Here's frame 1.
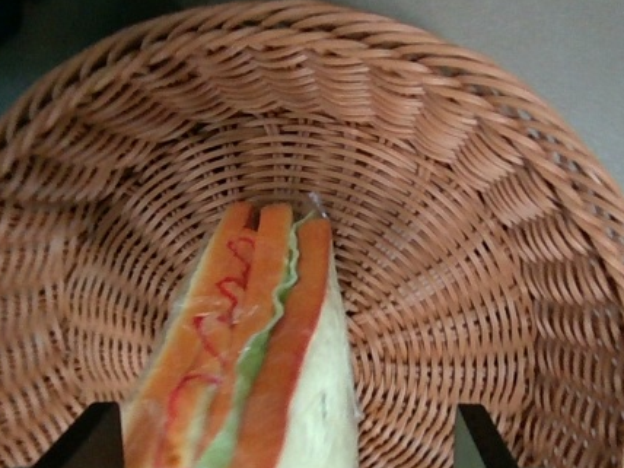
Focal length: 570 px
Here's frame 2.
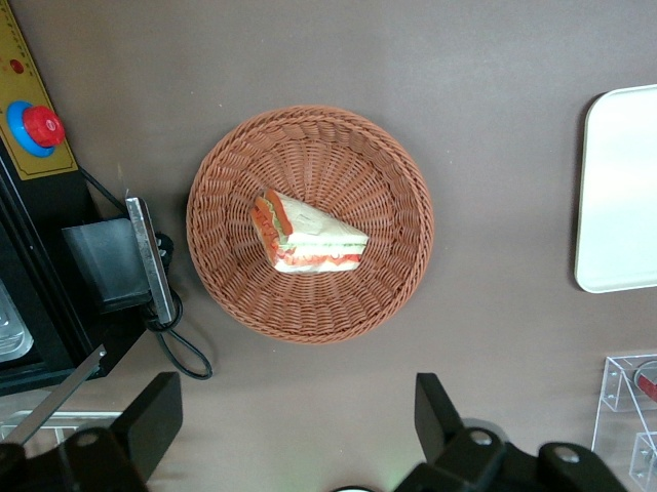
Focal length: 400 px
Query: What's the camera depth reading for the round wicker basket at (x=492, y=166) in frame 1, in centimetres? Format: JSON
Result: {"value_cm": 20.8}
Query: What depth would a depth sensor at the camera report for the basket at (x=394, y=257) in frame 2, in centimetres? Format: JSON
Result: {"value_cm": 52.0}
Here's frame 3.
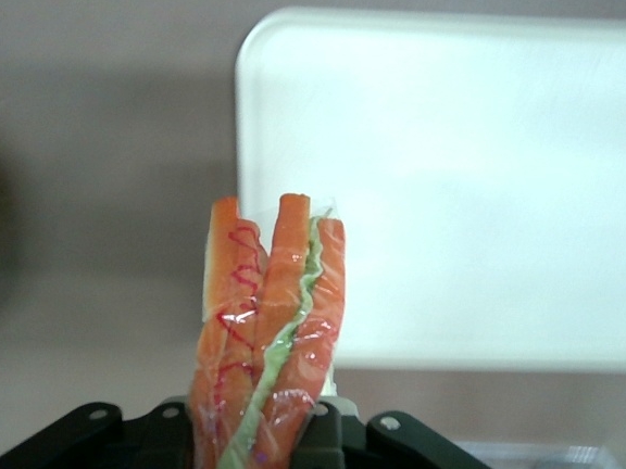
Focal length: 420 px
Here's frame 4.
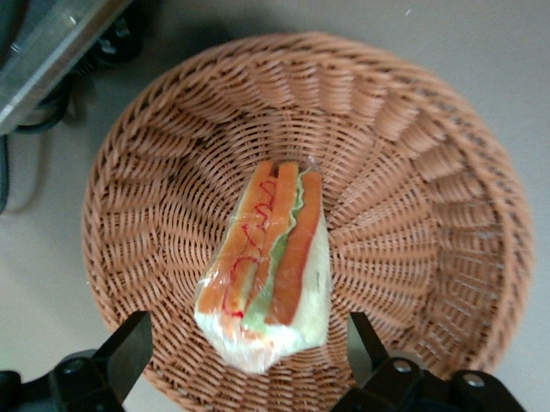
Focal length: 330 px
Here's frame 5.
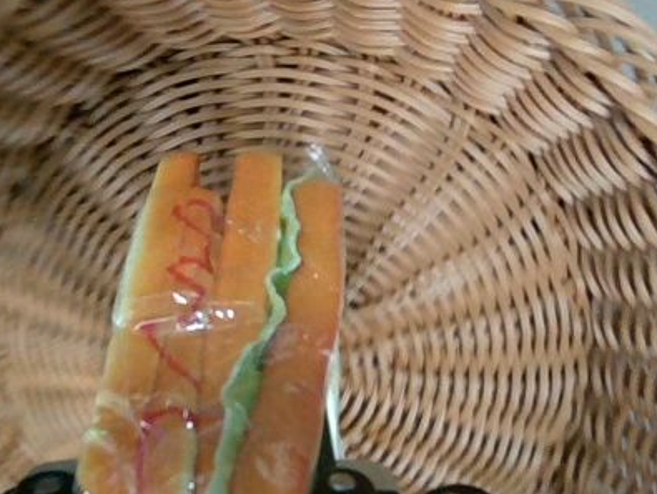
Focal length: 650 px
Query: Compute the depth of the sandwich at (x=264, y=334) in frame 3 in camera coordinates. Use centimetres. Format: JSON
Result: {"value_cm": 11.9}
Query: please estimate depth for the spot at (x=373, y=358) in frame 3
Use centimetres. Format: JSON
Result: {"value_cm": 37.2}
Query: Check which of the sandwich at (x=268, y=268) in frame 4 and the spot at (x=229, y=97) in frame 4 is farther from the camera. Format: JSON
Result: {"value": "spot at (x=229, y=97) in frame 4"}
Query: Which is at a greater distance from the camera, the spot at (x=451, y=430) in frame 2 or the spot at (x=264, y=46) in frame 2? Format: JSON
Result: {"value": "spot at (x=264, y=46) in frame 2"}
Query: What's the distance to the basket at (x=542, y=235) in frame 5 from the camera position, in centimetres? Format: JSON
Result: {"value_cm": 21.4}
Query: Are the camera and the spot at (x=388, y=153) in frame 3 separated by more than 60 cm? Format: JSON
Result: {"value": false}
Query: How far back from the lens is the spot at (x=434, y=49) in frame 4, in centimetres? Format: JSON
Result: {"value_cm": 21.7}
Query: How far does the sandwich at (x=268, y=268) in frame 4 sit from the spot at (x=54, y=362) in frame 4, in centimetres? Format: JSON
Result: {"value_cm": 33.2}
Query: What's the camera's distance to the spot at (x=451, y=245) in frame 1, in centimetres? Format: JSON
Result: {"value_cm": 23.5}
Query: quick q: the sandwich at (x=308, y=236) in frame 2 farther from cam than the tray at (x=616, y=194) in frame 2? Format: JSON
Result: {"value": false}
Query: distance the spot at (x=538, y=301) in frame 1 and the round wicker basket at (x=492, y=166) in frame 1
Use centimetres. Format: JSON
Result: {"value_cm": 6.7}
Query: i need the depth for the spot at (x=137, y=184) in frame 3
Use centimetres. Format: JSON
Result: {"value_cm": 30.1}
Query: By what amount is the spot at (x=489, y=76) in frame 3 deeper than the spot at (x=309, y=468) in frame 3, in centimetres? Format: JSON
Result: {"value_cm": 19.0}
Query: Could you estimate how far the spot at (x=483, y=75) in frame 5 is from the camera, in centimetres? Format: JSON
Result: {"value_cm": 18.7}
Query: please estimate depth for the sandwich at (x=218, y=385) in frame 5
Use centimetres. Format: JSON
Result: {"value_cm": 13.4}
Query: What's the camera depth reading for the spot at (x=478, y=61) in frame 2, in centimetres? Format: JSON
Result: {"value_cm": 46.5}
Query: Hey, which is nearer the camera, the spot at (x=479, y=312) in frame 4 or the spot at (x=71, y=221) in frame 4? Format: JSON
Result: {"value": "spot at (x=479, y=312) in frame 4"}
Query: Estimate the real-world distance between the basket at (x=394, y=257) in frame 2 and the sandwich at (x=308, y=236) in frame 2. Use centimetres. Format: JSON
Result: {"value_cm": 15.6}
